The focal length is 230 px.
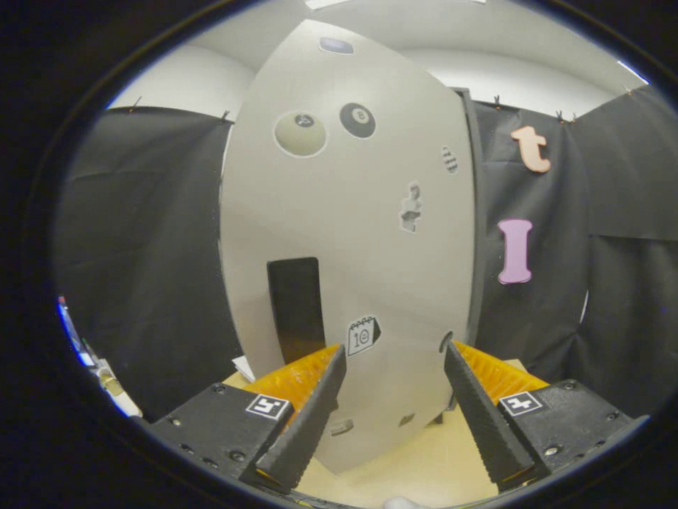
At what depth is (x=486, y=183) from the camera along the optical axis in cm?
69.4

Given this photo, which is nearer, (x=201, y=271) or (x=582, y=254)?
(x=582, y=254)

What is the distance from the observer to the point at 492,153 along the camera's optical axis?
2.188ft

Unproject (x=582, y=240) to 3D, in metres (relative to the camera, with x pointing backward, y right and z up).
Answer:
(-0.539, 0.961, 0.087)

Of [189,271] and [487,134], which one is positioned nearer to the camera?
[487,134]

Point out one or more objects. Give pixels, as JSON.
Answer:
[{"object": "pale desk", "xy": [421, 466]}]

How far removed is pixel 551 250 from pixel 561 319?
36.2cm

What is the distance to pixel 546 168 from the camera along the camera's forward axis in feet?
1.889

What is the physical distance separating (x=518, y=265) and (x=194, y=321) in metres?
1.395

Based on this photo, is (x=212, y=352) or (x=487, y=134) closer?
(x=487, y=134)

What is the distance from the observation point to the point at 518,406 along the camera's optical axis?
0.051 meters

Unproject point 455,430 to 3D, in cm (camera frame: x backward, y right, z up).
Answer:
(-38.6, 27.9, -55.1)

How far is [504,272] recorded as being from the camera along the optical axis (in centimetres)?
69.3

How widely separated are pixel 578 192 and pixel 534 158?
26.0 centimetres

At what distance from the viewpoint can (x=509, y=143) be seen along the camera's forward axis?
630 millimetres

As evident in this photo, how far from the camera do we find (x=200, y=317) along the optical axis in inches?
36.02

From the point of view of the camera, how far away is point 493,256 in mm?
708

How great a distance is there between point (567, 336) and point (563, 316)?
136mm
